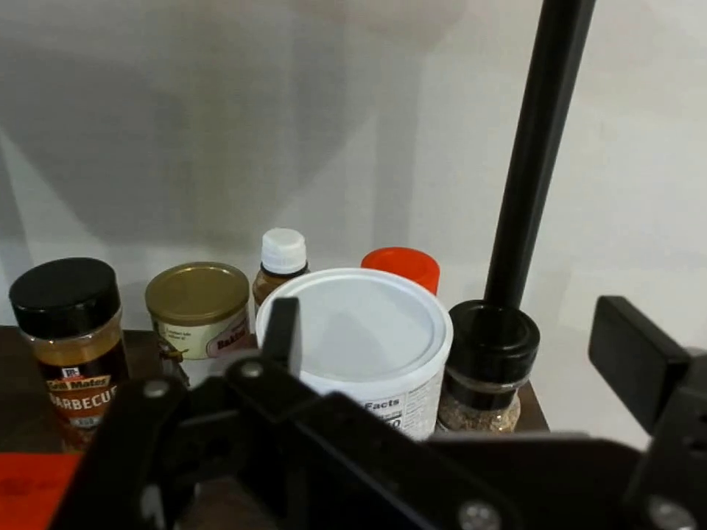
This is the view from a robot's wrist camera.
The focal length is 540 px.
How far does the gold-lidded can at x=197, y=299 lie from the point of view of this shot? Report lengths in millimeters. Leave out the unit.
365
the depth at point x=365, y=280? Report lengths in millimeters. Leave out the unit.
325
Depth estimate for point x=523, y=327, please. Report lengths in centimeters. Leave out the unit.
30.4
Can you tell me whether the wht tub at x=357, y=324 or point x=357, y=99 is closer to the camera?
wht tub at x=357, y=324
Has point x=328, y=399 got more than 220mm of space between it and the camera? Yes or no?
No.
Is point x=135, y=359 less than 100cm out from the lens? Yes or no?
Yes.
